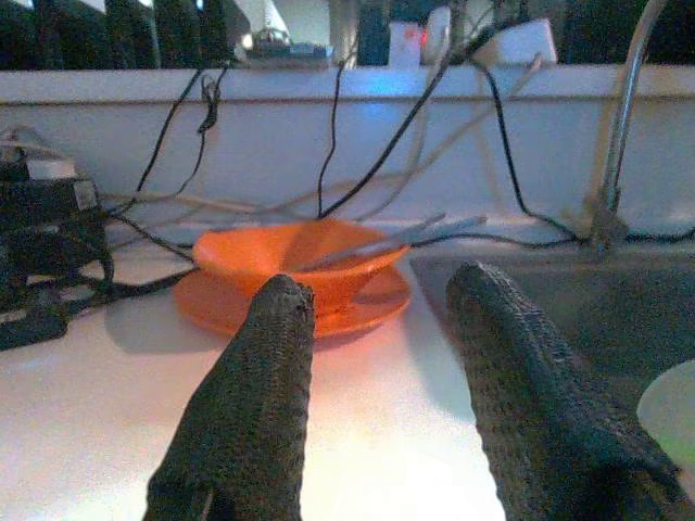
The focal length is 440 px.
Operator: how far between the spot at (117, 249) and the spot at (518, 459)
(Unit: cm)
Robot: 63.3 cm
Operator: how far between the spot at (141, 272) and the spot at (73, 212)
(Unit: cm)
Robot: 11.8 cm
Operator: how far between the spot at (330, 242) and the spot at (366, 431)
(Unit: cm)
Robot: 26.3 cm
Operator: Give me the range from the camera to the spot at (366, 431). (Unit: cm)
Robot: 26.1 cm
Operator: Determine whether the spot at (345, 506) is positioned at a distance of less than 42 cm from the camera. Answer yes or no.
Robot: yes
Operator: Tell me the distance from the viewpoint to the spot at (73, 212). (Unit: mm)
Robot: 538 mm
